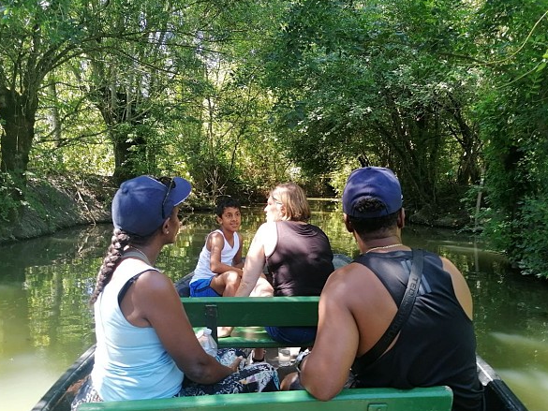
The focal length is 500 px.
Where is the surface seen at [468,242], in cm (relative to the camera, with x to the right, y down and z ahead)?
(515, 99, 1301)

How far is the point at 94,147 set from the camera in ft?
57.9

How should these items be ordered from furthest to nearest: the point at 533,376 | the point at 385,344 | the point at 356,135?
1. the point at 356,135
2. the point at 533,376
3. the point at 385,344

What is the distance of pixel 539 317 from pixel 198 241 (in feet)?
28.9

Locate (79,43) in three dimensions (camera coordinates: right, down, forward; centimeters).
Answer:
(-309, -258, 803)

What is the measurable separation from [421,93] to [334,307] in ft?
41.3

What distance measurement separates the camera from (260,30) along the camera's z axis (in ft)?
39.1

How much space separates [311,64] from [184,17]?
5.47 m

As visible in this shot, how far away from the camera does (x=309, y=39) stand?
22.8ft

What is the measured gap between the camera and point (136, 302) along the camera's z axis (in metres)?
1.71

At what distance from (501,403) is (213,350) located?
144cm

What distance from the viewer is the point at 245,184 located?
25.4 m

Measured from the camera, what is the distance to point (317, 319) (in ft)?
9.28

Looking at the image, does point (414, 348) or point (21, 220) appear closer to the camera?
point (414, 348)

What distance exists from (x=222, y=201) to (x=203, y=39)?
8.07m

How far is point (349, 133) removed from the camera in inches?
719

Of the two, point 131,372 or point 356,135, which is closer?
point 131,372

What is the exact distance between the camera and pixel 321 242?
3.02 metres

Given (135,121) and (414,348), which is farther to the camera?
(135,121)

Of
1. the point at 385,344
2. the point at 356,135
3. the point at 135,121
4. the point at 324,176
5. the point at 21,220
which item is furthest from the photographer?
the point at 324,176

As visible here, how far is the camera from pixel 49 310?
6.61 m

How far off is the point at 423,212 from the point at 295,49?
12.1 metres

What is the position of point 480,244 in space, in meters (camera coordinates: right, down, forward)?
(5.29, 1.01, 12.61)
